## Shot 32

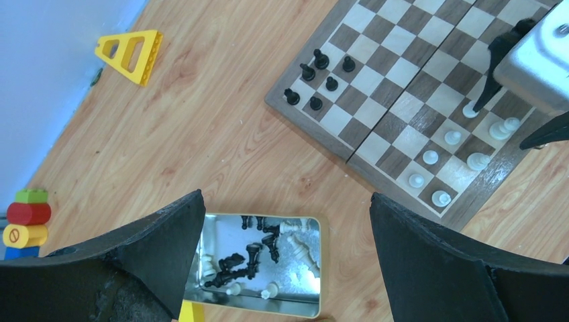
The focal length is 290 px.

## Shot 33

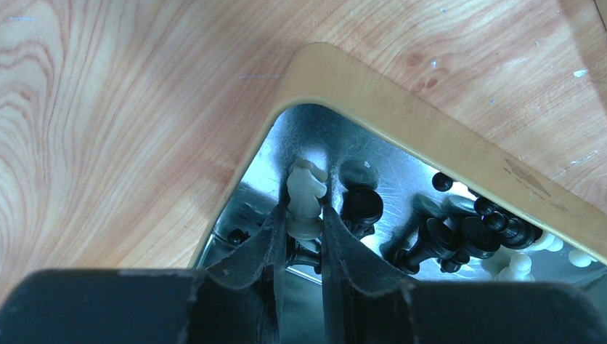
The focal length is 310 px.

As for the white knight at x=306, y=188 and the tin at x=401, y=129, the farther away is the white knight.
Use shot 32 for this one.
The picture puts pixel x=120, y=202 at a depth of 0.483 m.
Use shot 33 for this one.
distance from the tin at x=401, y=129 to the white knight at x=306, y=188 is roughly 0.064 m
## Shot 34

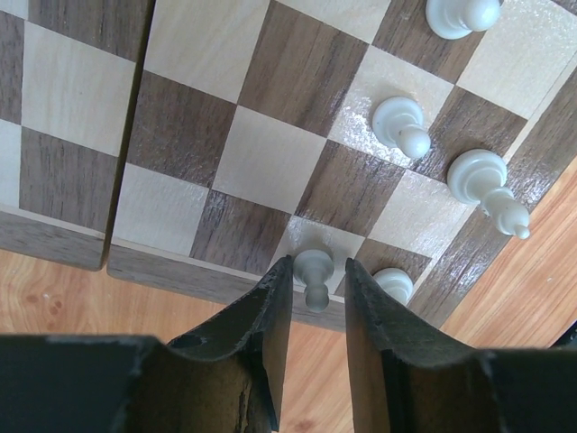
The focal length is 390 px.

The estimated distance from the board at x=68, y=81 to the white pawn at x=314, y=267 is 0.096 m.
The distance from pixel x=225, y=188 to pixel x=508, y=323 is 0.177 m.
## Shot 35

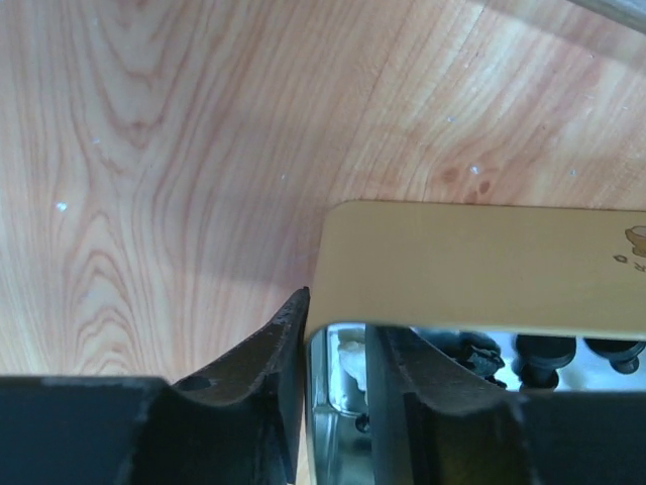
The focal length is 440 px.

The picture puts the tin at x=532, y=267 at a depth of 0.109 m.
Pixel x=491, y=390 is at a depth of 0.069 m.
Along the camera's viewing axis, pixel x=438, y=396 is 0.069 m out.
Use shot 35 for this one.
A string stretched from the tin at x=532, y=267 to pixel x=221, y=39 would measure 0.098 m.
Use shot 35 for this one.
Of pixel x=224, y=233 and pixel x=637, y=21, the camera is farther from pixel x=224, y=233.
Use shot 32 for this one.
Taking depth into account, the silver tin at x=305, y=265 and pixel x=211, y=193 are 0.174 m apart.
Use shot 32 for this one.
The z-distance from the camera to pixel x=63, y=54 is 0.485 m.
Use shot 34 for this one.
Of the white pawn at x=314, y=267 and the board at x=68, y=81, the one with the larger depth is the white pawn.
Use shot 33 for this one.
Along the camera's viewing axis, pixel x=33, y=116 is 0.139 m out.
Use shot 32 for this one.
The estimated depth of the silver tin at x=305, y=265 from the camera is 0.379 m.
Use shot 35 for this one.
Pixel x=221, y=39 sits 0.112 m from the camera.
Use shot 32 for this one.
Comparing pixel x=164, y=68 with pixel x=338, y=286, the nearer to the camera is pixel x=338, y=286.
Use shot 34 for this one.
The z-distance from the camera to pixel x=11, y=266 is 0.185 m.
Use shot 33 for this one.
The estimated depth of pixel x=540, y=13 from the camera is 0.100 m.
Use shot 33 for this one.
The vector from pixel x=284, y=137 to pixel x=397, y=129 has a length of 0.062 m.
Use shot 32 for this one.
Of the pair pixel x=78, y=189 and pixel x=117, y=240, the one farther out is pixel x=78, y=189.
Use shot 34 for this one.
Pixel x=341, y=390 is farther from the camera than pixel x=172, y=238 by 0.092 m.
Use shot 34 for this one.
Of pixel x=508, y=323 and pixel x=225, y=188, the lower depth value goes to pixel x=225, y=188.
